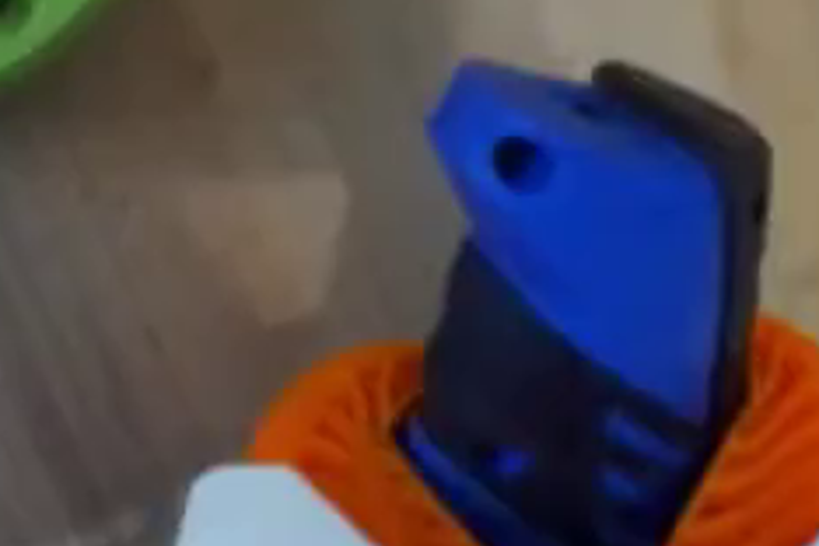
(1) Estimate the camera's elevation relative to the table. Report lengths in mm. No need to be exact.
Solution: About 193 millimeters
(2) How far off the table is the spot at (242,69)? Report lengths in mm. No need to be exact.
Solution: About 0 millimeters
